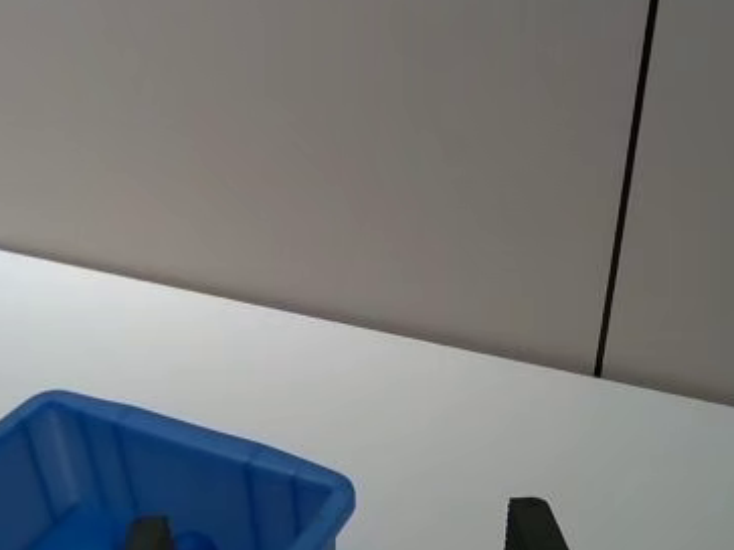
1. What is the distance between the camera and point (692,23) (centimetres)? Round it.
Roughly 43 cm
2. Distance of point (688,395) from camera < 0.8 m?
Yes
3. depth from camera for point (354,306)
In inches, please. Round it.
Roughly 23 in
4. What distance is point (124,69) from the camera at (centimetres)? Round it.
Roughly 58 cm
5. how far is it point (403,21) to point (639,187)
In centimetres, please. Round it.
Roughly 17 cm
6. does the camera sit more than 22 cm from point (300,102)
Yes
